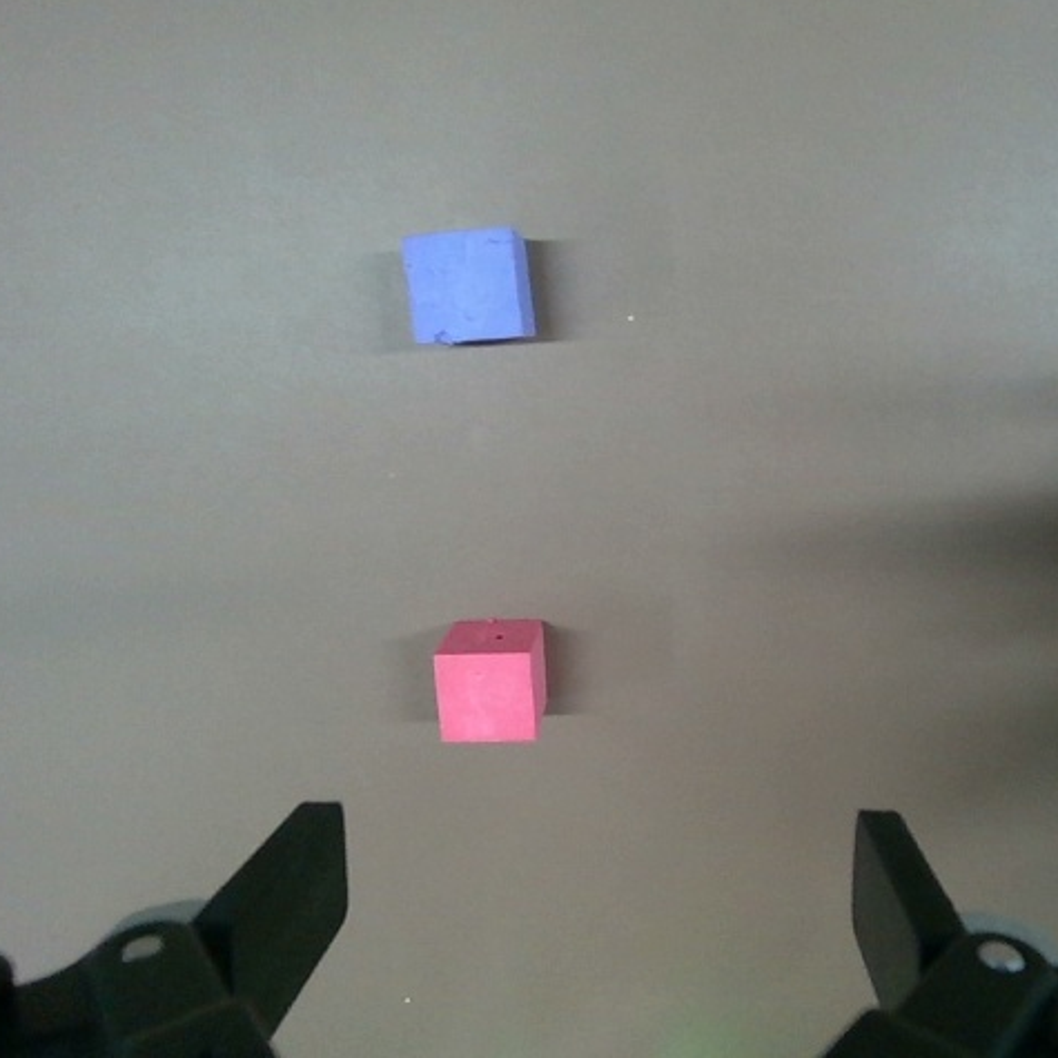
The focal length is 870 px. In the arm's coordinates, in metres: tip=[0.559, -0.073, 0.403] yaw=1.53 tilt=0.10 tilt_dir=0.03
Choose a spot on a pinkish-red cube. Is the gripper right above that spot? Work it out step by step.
Pinkish-red cube: pixel (493, 691)
Spot straight below the gripper: (634, 509)
Offset right in the image ≈ -0.089 m
Offset up in the image ≈ -0.104 m
Image right, in the arm's axes = (cos(yaw), sin(yaw)) = (cos(1.53), sin(1.53)) = (0.041, 0.999)
Image up, in the arm's axes = (-sin(yaw), cos(yaw)) = (-0.999, 0.041)
Move = offset right * image right + offset up * image up = -0.089 * (0.041, 0.999) + (-0.104) * (-0.999, 0.041) = (0.100, -0.093) m
Target = tip + move = (0.559, -0.073) + (0.100, -0.093) = (0.659, -0.166) m
Length of the move = sqrt(0.100^2 + (-0.093)^2) = 0.137 m
Lined up (within 0.02 m)? 0.137 >= 0.02, so no
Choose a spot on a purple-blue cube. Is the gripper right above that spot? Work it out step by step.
Purple-blue cube: pixel (466, 277)
Spot straight below the gripper: (634, 509)
Offset right in the image ≈ -0.089 m
Offset up in the image ≈ 0.141 m
Image right, in the arm's axes = (cos(yaw), sin(yaw)) = (cos(1.53), sin(1.53)) = (0.041, 0.999)
Image up, in the arm's axes = (-sin(yaw), cos(yaw)) = (-0.999, 0.041)
Move = offset right * image right + offset up * image up = -0.089 * (0.041, 0.999) + 0.141 * (-0.999, 0.041) = (-0.145, -0.083) m
Target = tip + move = (0.559, -0.073) + (-0.145, -0.083) = (0.414, -0.156) m
Length of the move = sqrt((-0.145)^2 + (-0.083)^2) = 0.167 m
Lined up (within 0.02 m)? 0.167 >= 0.02, so no
